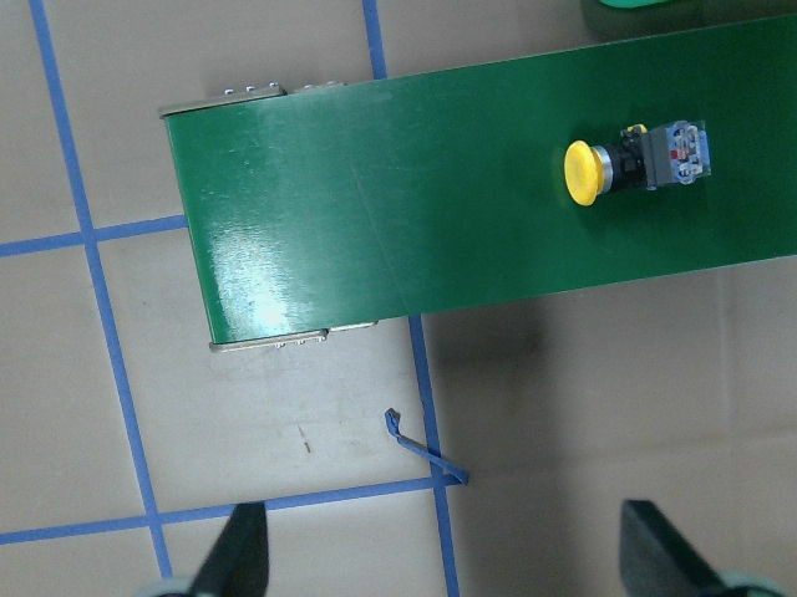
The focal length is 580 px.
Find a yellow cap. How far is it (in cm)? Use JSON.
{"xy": [582, 161], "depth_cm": 33.5}
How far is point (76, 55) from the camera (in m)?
0.421
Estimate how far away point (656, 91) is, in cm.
35.7
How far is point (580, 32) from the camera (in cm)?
41.8
